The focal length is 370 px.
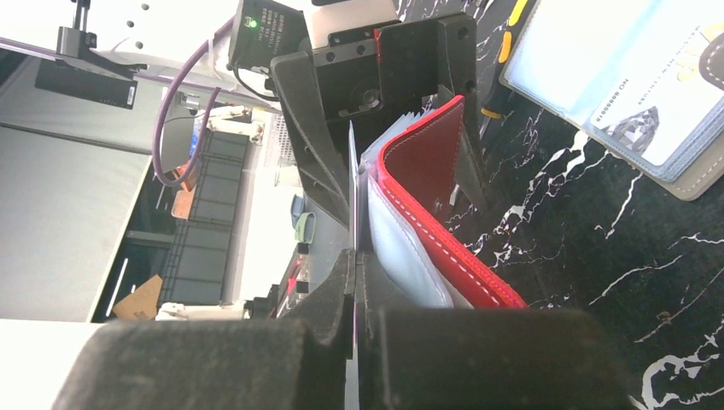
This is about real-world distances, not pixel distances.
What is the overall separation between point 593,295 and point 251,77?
1.083ft

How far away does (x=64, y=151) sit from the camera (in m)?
2.867

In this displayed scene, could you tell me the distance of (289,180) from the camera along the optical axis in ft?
3.485

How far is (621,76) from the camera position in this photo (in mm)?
200

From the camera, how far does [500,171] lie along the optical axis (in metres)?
0.300

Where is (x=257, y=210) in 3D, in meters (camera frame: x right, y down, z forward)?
(-0.761, 0.012, 2.676)

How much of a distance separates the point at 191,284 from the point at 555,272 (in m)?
2.382

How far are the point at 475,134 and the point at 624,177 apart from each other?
8.5 centimetres

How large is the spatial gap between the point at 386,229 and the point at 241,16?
218mm

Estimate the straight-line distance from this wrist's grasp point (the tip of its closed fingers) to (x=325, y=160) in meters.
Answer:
0.085

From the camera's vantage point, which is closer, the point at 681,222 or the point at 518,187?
the point at 681,222

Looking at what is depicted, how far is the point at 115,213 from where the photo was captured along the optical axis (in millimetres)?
2728

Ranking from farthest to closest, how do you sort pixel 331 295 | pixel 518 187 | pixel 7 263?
1. pixel 7 263
2. pixel 518 187
3. pixel 331 295

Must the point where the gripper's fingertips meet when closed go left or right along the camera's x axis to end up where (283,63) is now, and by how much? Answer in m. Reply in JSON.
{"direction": "left", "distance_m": 0.037}

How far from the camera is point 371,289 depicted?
9.7 cm

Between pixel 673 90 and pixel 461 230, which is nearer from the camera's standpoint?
pixel 673 90

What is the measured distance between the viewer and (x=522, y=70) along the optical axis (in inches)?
10.01

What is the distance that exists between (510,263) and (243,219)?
2.523m

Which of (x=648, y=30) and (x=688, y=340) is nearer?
(x=688, y=340)

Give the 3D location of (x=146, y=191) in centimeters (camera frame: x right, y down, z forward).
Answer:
(-170.4, -13.4, 289.6)

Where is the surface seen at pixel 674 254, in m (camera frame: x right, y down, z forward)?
(0.148, 0.021, 0.173)

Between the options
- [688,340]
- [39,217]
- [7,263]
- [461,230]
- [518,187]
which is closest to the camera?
[688,340]

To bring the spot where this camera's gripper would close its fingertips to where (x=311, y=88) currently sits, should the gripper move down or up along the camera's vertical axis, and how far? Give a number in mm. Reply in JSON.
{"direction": "up", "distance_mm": 88}

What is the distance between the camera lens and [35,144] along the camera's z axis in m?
2.820

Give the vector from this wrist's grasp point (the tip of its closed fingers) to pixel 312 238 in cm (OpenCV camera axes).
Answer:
(-11.8, 5.7, 77.6)

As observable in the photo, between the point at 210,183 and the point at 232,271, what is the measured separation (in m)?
0.732

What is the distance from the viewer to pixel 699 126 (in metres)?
0.161
